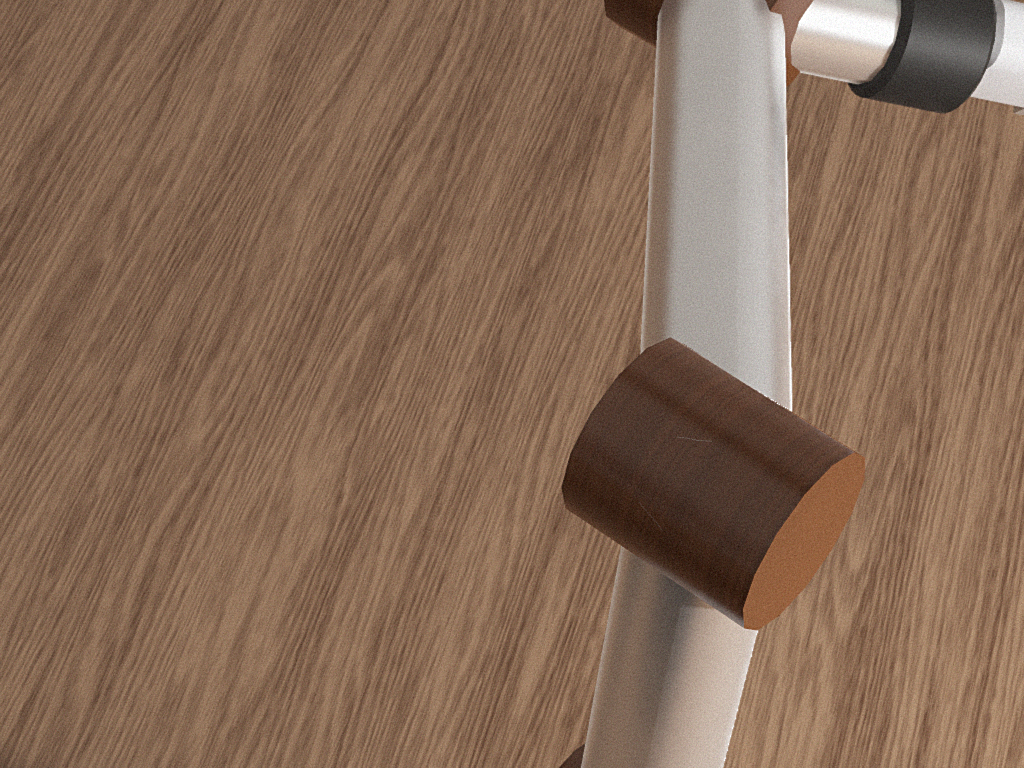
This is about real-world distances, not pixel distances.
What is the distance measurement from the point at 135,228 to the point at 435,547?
0.28 m

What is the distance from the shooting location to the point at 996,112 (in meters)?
1.53

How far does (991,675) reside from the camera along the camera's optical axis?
1.27 metres

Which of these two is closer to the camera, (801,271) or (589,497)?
(589,497)

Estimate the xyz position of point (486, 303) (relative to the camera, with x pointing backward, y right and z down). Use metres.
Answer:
(-1.415, -0.014, -0.044)

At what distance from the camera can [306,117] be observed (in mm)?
1502

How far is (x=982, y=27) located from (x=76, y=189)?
0.59 m

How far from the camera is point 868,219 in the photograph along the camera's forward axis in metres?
1.47

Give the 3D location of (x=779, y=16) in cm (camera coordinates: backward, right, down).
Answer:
(-102.5, 10.7, -14.6)

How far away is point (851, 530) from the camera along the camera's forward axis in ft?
4.35

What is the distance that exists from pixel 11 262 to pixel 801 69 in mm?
530

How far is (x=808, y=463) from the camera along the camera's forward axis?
0.79 metres

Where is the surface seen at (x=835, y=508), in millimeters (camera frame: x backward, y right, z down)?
(-821, 103, 40)

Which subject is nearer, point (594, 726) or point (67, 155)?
point (594, 726)

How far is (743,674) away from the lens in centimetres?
88.0

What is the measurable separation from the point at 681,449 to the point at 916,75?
0.33 m

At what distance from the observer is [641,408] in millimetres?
806

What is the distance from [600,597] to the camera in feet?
4.24

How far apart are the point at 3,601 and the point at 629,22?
449 millimetres

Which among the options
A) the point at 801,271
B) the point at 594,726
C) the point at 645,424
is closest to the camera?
the point at 645,424

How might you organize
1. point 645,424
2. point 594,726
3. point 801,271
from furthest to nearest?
point 801,271 > point 594,726 > point 645,424

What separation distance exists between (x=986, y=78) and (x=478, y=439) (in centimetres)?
37.5
